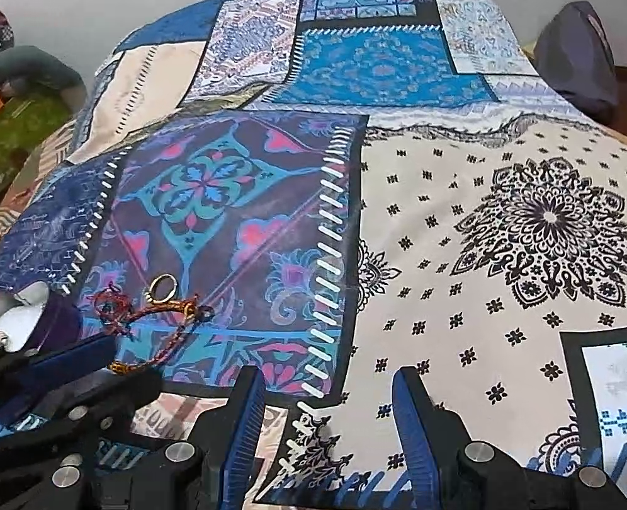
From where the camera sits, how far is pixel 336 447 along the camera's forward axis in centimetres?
13.8

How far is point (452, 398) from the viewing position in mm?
120

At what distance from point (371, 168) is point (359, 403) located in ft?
0.457

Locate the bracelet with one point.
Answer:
(148,311)

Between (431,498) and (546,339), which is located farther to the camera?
(546,339)

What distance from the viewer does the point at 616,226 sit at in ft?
0.477

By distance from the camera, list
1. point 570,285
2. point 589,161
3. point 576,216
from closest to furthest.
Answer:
point 570,285 → point 576,216 → point 589,161

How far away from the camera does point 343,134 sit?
10.88 inches

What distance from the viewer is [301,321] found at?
203 millimetres

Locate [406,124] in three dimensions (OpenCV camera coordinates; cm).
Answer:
(7.3, -10.4, 29.1)

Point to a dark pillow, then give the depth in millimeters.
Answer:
[579, 55], 949 millimeters

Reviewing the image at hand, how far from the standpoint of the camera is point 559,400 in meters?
0.096

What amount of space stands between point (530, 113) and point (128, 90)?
602 millimetres

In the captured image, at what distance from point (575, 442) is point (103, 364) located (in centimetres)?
21.2

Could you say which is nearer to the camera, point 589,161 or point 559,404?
point 559,404

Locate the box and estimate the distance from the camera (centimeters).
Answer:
(16,323), 21.7 centimeters

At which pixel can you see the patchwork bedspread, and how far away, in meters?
(463, 257), 0.167 meters

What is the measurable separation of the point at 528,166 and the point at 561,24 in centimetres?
134.9

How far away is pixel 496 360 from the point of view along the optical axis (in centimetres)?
11.8

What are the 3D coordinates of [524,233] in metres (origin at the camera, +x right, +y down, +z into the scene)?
(0.092, -0.011, 0.154)

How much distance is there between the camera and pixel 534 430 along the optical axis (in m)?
0.093
